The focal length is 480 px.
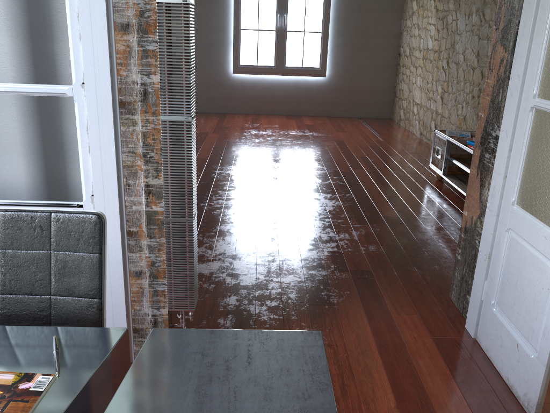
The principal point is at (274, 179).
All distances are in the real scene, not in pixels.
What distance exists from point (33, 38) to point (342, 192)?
299cm

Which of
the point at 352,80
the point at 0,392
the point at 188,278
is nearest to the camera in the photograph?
the point at 0,392

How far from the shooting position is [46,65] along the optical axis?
2.03 m

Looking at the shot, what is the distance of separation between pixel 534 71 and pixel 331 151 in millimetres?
4015

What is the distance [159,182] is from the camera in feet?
5.98

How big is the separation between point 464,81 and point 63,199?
4.68m

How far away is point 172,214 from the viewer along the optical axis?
183cm

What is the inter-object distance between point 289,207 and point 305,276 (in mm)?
1167

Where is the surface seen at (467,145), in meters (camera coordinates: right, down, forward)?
(1.69, -0.30, 4.19)

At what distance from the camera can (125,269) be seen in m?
1.94

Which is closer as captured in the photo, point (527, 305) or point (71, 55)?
point (71, 55)

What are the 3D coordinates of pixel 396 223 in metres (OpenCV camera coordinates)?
(0.95, 0.34, 3.72)

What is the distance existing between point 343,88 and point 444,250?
17.7ft

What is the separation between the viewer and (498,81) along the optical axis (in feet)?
7.21

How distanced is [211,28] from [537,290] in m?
7.05

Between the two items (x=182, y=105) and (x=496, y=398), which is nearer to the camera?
(x=182, y=105)

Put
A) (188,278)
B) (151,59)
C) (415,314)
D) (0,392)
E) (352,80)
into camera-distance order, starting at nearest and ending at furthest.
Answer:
(0,392) < (151,59) < (188,278) < (415,314) < (352,80)

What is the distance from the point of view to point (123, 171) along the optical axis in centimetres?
181

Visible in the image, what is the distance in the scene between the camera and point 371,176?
494 centimetres

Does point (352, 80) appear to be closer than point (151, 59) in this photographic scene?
No

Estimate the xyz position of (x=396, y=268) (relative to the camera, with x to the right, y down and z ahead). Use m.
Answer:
(0.77, 0.56, 3.01)

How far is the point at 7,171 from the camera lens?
2.17m

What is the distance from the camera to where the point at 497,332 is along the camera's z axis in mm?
2118
